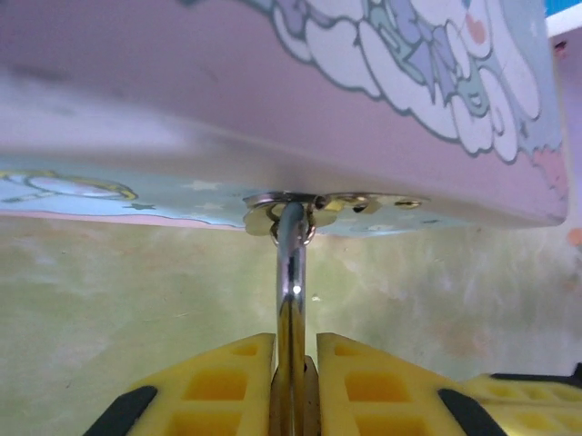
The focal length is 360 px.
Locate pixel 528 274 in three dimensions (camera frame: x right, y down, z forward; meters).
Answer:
(0.207, 0.050, 0.308)

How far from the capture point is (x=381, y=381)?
7.1 centimetres

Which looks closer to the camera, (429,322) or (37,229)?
(37,229)

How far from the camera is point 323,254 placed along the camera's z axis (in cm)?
14.3

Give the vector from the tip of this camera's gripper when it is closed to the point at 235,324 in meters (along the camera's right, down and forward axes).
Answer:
(-0.019, 0.004, 0.018)

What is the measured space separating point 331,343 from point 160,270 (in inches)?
2.01

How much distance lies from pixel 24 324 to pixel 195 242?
0.148 ft

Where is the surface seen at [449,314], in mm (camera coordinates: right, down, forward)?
(92, 56, 206)

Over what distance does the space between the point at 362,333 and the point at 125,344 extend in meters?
0.097

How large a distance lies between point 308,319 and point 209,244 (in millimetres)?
49

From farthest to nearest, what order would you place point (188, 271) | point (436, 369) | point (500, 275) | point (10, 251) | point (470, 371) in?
point (500, 275) → point (470, 371) → point (436, 369) → point (188, 271) → point (10, 251)

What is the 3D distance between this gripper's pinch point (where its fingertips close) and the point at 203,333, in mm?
29

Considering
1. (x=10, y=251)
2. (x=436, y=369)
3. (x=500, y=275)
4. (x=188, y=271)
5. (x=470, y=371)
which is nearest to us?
(x=10, y=251)

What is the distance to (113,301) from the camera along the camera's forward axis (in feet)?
0.297

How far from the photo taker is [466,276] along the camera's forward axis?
0.741 ft

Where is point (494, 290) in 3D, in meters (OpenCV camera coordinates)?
(0.146, 0.052, 0.254)

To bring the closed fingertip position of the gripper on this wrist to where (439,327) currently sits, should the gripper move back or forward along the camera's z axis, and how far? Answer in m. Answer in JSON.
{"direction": "forward", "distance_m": 0.101}

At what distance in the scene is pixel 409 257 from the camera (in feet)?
0.607

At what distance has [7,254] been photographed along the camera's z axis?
78 millimetres

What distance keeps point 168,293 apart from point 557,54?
0.703m

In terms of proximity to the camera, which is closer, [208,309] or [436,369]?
[208,309]

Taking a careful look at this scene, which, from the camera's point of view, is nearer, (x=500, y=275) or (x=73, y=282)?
(x=73, y=282)

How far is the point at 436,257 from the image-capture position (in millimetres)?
203

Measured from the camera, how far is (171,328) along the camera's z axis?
0.099m

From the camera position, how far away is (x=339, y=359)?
0.244 feet

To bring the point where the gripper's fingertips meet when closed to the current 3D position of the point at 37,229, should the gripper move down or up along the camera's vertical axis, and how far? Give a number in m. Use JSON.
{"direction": "up", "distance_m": 0.027}
